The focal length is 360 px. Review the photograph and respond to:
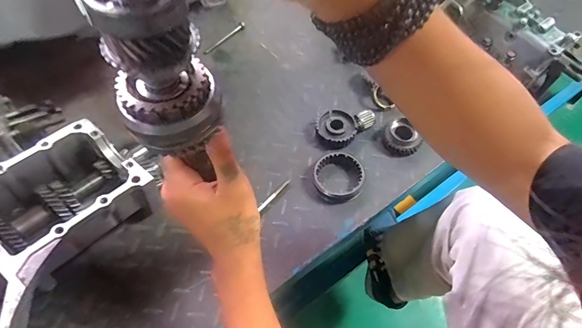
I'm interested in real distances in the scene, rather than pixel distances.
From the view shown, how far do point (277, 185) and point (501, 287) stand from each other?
357mm

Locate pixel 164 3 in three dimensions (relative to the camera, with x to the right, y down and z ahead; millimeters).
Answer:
(-67, -85, 208)

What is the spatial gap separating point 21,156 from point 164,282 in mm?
231

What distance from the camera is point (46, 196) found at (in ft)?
1.546

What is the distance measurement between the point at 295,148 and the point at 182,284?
272mm

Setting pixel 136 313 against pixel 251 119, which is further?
pixel 251 119

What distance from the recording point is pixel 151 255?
515mm

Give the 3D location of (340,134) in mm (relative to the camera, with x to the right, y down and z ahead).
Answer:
(83, -47, 604)

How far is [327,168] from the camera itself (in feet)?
1.899

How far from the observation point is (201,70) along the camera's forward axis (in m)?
0.261

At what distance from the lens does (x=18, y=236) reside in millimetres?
448

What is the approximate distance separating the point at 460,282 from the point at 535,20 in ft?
1.576

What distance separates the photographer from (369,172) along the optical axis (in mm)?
587

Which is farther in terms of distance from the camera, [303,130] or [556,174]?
[303,130]

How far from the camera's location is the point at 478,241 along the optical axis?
49.0 cm

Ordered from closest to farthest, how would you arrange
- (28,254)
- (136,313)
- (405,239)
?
(28,254) → (136,313) → (405,239)

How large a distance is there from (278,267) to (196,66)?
1.050ft

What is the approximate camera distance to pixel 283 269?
1.632ft

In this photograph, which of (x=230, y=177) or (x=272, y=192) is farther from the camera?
(x=272, y=192)

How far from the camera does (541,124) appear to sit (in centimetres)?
30.7

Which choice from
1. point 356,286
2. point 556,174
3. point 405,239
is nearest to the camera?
point 556,174

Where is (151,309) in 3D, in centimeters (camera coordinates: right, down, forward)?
(-17.9, 18.9, 47.7)

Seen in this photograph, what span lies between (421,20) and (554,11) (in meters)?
0.888
